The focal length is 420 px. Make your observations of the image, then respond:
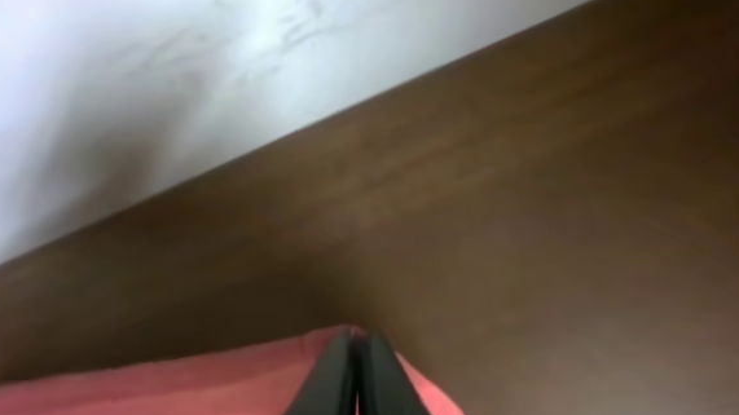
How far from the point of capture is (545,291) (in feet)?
1.30

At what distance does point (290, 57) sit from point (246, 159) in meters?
0.16

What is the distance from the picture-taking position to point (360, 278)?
0.44 metres

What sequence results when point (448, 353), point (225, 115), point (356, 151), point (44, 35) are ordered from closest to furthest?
1. point (44, 35)
2. point (448, 353)
3. point (225, 115)
4. point (356, 151)

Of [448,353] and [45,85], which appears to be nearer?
[45,85]

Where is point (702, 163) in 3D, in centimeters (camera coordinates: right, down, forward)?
(31.3, -4.2, 40.0)

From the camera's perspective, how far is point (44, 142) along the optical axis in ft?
1.24

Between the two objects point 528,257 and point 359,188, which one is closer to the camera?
point 528,257

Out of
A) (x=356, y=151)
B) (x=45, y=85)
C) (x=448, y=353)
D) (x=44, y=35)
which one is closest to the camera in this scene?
(x=44, y=35)

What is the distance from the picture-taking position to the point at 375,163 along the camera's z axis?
0.47 metres

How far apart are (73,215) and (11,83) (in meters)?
0.23

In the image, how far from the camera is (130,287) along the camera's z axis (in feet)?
1.62

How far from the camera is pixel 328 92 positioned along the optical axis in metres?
0.46

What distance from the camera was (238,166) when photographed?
50.8 centimetres

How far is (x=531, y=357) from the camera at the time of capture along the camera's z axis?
385 mm

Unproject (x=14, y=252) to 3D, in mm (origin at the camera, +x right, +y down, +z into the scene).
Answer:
(-466, 60, 533)

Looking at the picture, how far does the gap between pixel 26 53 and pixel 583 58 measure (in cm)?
50.9

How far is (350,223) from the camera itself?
1.500 feet

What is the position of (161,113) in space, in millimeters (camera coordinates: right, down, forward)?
(-202, -91, 396)

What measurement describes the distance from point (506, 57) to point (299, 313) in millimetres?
363

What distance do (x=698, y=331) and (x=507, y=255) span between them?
163 mm

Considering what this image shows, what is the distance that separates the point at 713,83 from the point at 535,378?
337mm
